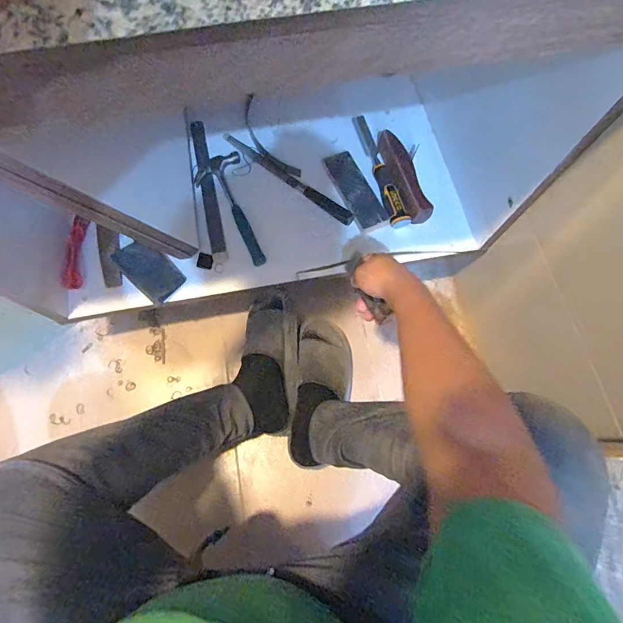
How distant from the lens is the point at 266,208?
0.73 metres

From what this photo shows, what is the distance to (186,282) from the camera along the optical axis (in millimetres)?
687

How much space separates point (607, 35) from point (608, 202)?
0.22m

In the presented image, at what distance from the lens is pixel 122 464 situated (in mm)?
563

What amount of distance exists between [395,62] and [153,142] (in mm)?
574

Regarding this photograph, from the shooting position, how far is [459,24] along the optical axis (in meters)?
0.28

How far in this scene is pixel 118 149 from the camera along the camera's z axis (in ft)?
2.20

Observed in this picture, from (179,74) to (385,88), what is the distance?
443 mm

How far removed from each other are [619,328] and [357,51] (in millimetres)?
482

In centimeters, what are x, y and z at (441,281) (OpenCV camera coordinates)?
(29.5, -6.8, 86.9)

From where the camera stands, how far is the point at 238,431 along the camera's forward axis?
26.36 inches

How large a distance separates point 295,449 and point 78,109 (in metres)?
0.67

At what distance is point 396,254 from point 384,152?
0.22 m

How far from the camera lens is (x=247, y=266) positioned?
0.70 metres

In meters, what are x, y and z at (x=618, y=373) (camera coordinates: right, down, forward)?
(0.407, 0.082, 0.520)

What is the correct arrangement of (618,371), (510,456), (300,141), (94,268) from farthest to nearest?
(300,141)
(94,268)
(618,371)
(510,456)

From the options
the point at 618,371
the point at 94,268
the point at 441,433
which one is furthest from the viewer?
the point at 94,268

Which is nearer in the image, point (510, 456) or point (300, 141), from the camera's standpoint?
point (510, 456)

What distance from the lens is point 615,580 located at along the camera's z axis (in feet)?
1.27

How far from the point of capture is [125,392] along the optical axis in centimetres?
79.5

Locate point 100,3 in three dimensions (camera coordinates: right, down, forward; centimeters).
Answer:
(-11.2, -16.3, 19.4)

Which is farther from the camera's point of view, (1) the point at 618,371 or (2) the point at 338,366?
(2) the point at 338,366

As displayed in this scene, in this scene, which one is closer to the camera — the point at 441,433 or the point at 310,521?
the point at 441,433
